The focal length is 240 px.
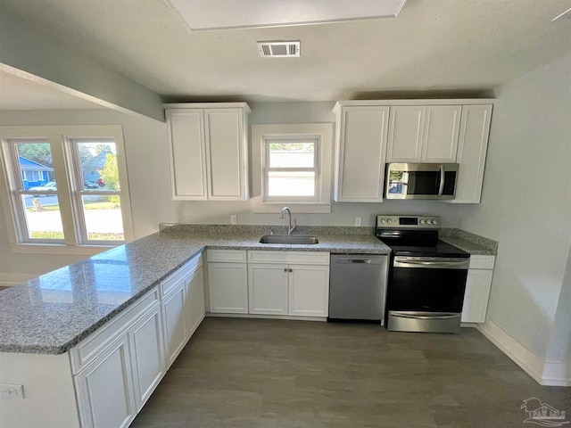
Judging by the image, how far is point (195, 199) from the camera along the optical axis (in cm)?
285

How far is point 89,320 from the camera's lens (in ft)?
3.87

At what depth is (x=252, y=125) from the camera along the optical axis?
295cm

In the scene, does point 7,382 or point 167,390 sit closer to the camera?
point 7,382

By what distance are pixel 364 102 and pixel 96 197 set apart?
12.0 ft

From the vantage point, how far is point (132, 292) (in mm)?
1470

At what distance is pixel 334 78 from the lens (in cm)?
220

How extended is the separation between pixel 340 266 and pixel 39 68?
2738mm

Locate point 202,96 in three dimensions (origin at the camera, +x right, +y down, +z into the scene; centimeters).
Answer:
(-94, -133, 272)

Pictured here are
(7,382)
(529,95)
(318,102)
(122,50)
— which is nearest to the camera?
(7,382)

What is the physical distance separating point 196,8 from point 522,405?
3.30 m

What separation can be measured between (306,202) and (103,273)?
84.5 inches

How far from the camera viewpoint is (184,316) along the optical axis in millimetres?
2193

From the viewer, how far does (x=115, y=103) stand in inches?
80.7

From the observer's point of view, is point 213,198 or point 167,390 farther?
point 213,198

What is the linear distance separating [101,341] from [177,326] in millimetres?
891

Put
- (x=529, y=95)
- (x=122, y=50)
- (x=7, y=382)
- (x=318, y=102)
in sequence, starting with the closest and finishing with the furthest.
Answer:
1. (x=7, y=382)
2. (x=122, y=50)
3. (x=529, y=95)
4. (x=318, y=102)

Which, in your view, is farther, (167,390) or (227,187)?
(227,187)

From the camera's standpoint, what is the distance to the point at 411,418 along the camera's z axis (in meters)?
1.62

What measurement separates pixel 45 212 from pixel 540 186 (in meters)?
5.68

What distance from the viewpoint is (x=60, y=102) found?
280 cm

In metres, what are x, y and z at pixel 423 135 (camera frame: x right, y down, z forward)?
(1.48, -0.85, 2.56)

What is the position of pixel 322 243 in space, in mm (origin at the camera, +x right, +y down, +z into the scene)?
(416, 336, 2688)
